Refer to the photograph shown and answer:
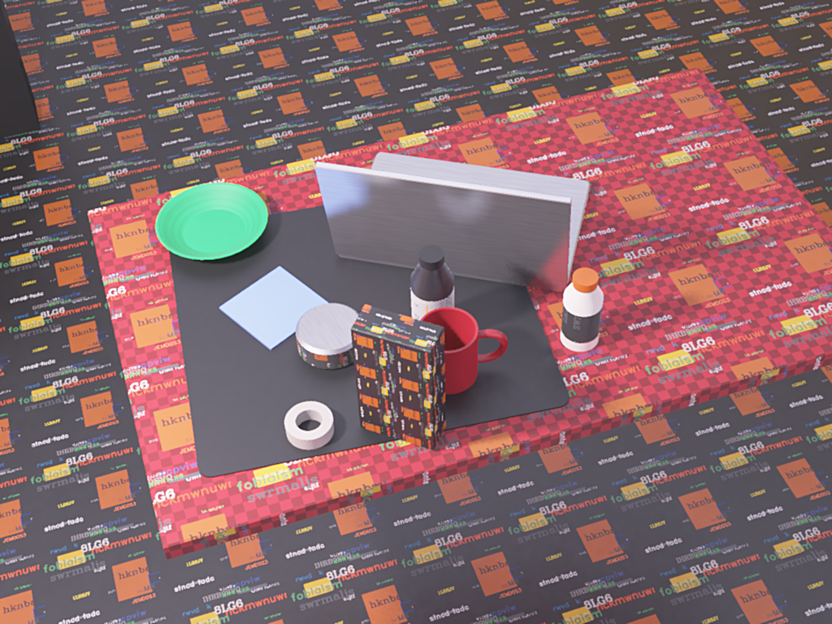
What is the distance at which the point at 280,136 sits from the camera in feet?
9.782

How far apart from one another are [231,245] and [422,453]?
430 mm

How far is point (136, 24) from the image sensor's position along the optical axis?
10.878 ft

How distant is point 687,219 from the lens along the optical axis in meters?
1.690

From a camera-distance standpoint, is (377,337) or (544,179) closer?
(377,337)

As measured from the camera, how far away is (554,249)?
1521mm

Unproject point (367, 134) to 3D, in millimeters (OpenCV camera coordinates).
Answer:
(-116, -426, 2978)

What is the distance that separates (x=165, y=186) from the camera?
2872 millimetres

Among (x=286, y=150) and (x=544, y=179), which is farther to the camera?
(x=286, y=150)

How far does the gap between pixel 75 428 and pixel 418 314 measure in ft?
3.717

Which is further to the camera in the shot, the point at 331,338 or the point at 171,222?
the point at 171,222

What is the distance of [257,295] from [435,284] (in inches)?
10.53

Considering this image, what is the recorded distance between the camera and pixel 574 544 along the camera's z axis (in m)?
2.195

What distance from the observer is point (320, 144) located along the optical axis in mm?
2959

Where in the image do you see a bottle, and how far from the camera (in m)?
(582, 311), 1.483 m

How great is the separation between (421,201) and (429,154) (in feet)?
1.032

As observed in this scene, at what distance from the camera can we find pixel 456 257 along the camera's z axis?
1.587 m

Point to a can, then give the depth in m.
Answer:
[327, 335], 1.516 m

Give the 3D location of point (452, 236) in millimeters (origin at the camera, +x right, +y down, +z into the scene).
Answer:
(46, -95, 1547)
